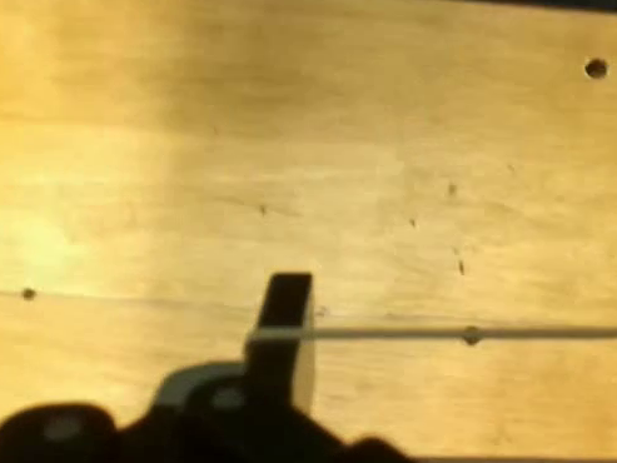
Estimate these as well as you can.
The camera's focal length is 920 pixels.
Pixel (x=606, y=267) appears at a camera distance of 40.5 cm.
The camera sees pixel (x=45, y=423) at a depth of 11.0 cm.
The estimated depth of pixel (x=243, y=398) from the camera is 11.7 cm.
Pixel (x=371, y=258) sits 40.7 cm from the camera.
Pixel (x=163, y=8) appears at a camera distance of 38.0 cm.
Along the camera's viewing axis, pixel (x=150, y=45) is 38.4 cm out.
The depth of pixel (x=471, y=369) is 42.0 cm.
